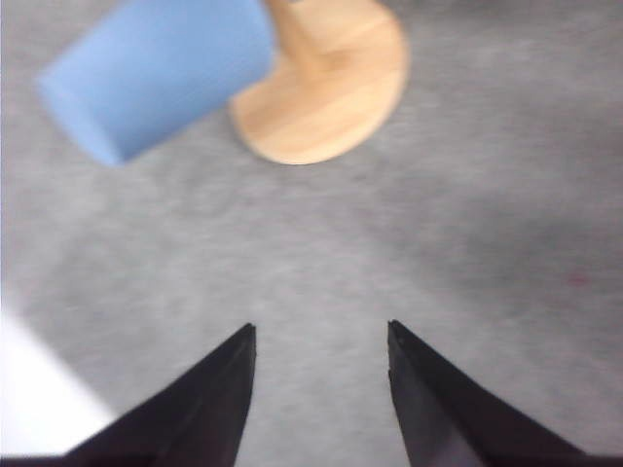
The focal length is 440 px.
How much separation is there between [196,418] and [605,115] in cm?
30.6

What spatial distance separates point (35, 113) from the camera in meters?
0.496

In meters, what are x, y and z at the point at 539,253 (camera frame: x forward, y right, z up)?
(0.275, 0.137, -0.013)

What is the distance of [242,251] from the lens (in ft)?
1.155

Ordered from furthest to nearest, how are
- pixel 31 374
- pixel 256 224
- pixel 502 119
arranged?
pixel 31 374 > pixel 256 224 > pixel 502 119

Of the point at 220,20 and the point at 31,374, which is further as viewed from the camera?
the point at 31,374

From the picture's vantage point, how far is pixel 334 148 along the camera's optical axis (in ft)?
1.114

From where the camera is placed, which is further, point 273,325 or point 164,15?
point 273,325

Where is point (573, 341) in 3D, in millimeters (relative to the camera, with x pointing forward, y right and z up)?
(257, 147, -64)

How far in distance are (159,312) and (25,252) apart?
0.183 metres

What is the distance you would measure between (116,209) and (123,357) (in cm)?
13.6

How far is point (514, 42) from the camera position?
1.031ft

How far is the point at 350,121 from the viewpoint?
336mm

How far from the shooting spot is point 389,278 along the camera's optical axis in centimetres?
30.4

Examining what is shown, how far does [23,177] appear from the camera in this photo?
1.551 feet

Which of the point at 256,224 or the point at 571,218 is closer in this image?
the point at 571,218

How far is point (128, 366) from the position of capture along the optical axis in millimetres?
363

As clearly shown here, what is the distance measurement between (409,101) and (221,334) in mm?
228

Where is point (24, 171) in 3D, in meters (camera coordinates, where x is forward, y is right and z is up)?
(0.475, -0.317, 0.065)

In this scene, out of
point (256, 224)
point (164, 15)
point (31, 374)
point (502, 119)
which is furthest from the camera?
point (31, 374)

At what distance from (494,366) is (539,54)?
0.695 ft

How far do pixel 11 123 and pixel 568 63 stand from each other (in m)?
0.563

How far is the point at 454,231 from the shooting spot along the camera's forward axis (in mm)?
297
